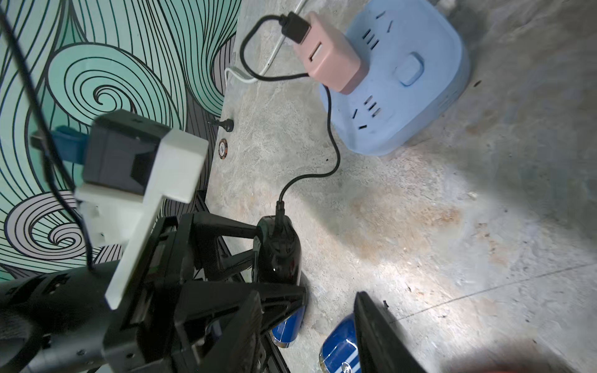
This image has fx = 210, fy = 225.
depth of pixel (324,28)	13.7 centimeters
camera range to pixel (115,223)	10.8 centimeters
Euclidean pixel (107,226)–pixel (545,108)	24.3 centimeters
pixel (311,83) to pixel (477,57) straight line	15.4 centimeters
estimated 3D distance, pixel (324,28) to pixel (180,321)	17.9 centimeters
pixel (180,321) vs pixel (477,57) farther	Pixel (477,57)
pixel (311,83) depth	24.6 centimeters
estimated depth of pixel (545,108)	11.6 centimeters
